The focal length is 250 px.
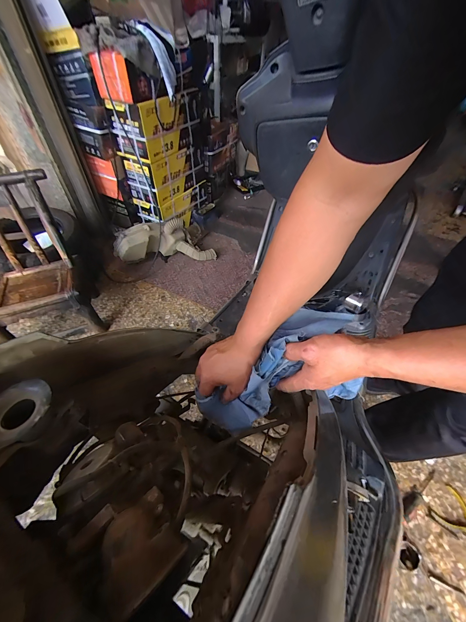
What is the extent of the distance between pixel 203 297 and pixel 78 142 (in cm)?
83.2

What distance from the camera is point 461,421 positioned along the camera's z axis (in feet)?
1.394

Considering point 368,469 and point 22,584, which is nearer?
point 22,584

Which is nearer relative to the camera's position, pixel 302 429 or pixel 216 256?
pixel 302 429

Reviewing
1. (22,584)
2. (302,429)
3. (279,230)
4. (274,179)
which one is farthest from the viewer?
(274,179)

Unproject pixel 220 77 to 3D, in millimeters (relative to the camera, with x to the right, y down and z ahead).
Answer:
(-72, -1383, 1491)

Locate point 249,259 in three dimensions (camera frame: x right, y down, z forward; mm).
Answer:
(87, -264, 1289)

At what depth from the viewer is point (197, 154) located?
1253mm

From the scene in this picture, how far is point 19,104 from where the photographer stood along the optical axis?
939 millimetres

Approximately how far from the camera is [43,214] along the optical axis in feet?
2.753

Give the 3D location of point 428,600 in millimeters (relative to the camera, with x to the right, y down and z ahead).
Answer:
(447, 661, 574)

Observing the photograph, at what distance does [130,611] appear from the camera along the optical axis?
0.165 m

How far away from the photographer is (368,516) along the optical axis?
1.161 feet

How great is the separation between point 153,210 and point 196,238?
24.6 cm

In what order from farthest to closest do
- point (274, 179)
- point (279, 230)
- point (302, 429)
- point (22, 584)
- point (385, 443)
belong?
point (274, 179), point (385, 443), point (302, 429), point (279, 230), point (22, 584)

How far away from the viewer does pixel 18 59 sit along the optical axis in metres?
0.869

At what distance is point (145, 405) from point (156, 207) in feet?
3.387

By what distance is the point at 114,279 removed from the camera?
3.898 ft

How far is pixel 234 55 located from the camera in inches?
61.53

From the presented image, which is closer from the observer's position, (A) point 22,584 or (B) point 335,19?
(A) point 22,584

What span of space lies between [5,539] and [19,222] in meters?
1.017

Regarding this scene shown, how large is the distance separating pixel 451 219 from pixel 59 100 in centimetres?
211.7

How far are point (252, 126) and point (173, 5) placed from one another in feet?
4.211
